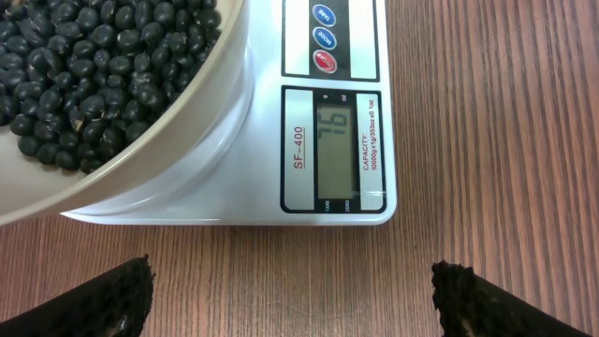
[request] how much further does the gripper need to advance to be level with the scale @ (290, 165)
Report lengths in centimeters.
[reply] 7.1 cm
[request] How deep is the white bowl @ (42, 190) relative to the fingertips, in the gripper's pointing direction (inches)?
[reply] 1.5 in
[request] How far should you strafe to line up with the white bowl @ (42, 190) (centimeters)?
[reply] 10.8 cm to the left
